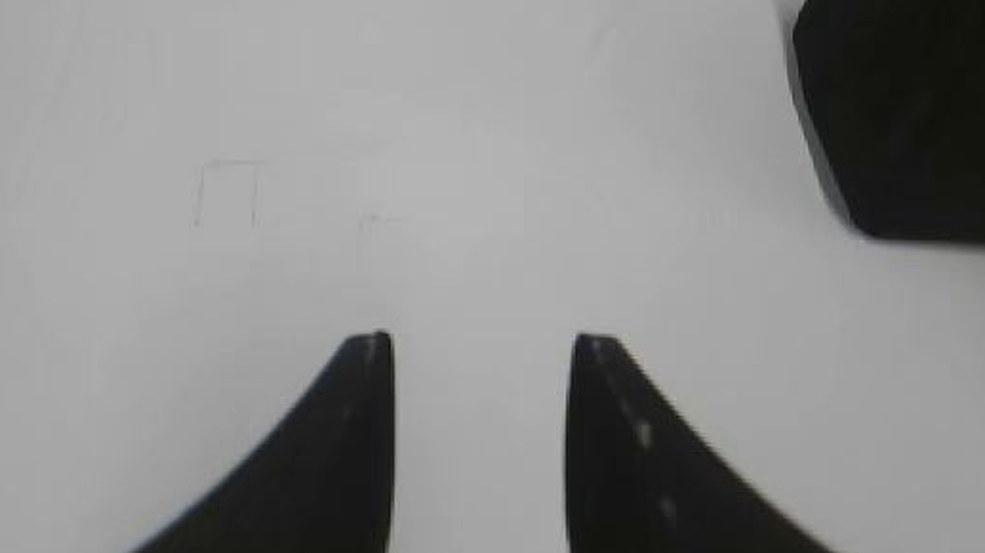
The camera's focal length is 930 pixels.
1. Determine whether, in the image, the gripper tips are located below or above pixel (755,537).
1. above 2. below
1.
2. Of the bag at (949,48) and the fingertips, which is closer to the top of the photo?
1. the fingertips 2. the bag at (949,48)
2.
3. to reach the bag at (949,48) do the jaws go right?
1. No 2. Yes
2.
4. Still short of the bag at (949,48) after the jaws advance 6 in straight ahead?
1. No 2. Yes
2.
